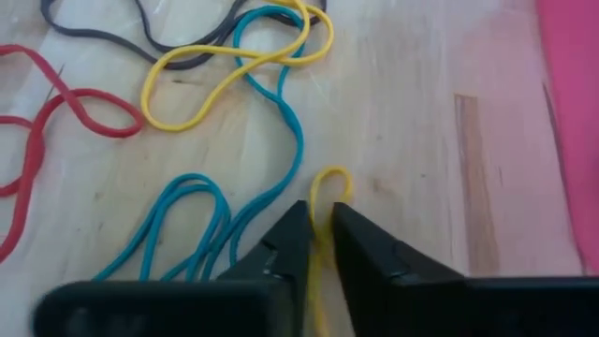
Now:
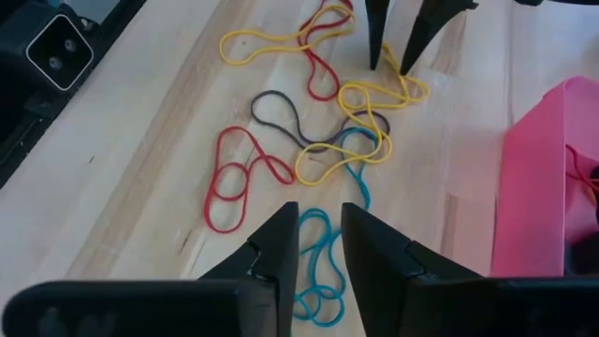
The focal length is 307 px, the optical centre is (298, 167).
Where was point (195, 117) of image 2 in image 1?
out of view
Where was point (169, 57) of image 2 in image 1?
out of view
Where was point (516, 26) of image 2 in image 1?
out of view
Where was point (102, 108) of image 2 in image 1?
out of view
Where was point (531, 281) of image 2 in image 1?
on the gripper
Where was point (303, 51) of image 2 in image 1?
out of view
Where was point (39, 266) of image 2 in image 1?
out of view
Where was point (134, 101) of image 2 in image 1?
out of view
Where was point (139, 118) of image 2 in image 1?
out of view
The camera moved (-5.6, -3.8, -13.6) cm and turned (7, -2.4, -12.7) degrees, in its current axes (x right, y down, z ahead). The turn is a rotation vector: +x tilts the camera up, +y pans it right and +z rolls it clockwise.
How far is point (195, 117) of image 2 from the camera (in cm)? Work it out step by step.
Match in image 1: out of view, so can't triangulate
Depth by eye ~ 25.1 cm
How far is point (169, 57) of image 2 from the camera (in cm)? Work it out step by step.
Match in image 1: out of view, so can't triangulate
Depth by eye ~ 27.1 cm
